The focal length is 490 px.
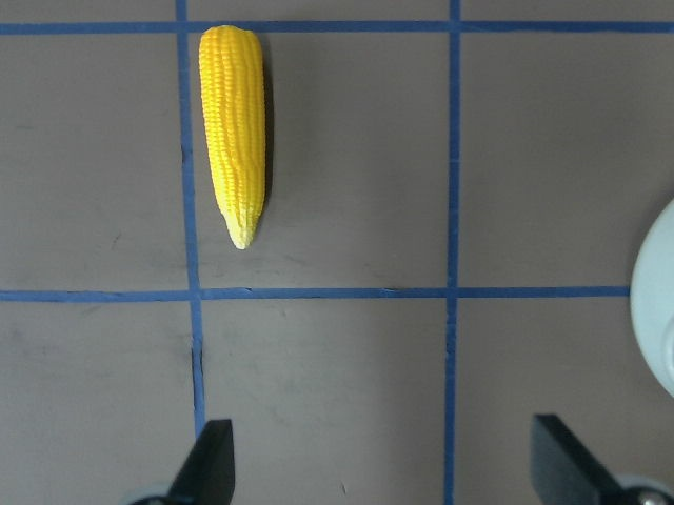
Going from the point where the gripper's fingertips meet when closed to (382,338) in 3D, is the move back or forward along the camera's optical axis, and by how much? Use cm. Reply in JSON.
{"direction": "forward", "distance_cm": 29.9}

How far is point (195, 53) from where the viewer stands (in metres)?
0.43

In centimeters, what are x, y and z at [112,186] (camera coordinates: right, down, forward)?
(-20.9, -5.9, 44.2)

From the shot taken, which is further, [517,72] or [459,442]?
[459,442]

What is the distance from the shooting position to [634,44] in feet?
1.41

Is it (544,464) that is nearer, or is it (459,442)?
(544,464)

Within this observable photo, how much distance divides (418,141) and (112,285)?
31.2 centimetres

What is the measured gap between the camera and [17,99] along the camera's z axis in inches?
17.02

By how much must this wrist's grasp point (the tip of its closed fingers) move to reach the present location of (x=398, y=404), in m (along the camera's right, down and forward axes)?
(0.043, 0.088, 0.307)

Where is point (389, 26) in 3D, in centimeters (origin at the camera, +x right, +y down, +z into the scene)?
(4.2, -19.7, 42.6)

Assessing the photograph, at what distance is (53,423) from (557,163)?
1.755 ft

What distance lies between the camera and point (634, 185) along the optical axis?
443 millimetres

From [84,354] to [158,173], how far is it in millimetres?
186

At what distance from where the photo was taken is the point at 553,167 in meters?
0.44

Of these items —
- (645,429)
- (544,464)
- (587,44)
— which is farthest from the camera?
(645,429)

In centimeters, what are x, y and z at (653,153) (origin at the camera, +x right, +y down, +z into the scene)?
(28.3, -8.9, 44.0)

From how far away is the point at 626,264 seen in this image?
0.45 metres

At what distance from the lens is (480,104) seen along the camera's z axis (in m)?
0.43

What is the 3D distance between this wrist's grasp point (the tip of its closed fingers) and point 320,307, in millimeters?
297

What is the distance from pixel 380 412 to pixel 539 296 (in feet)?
0.61

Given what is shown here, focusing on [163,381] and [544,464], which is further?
[163,381]

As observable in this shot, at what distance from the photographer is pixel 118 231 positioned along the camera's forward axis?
1.467 ft

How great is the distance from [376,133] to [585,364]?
29.4 centimetres

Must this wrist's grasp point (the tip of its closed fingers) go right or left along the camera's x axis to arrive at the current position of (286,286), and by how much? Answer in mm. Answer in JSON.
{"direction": "left", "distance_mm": 63}

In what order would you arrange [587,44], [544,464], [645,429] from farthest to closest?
[645,429] > [587,44] > [544,464]

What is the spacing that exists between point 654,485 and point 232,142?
0.52 metres

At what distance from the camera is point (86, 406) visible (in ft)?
1.53
